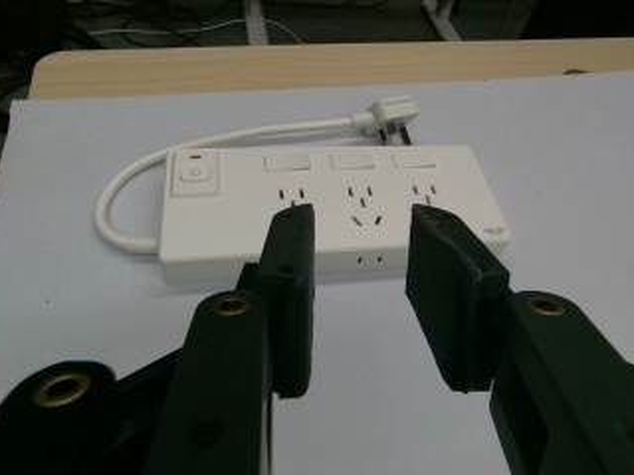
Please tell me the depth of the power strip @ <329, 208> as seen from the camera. 10 inches.
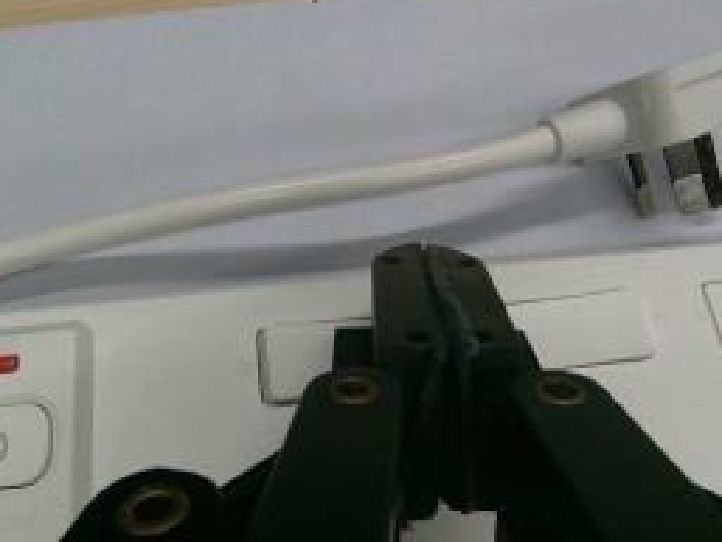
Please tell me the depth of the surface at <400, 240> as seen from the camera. 6 inches.
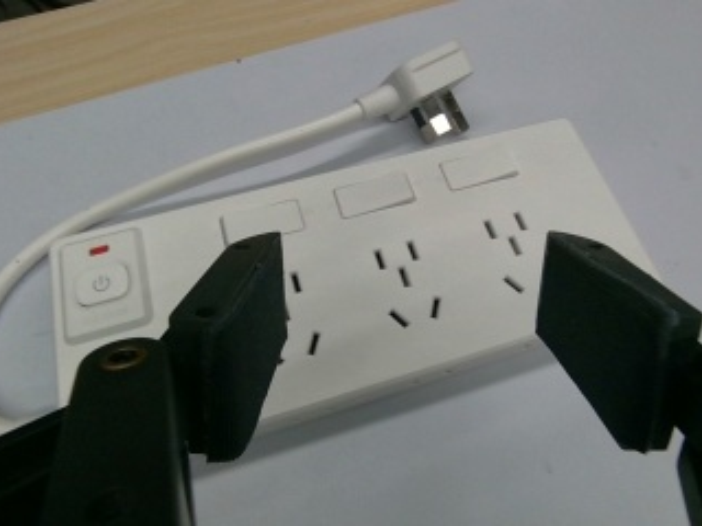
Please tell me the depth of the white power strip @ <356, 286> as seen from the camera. 7 inches.
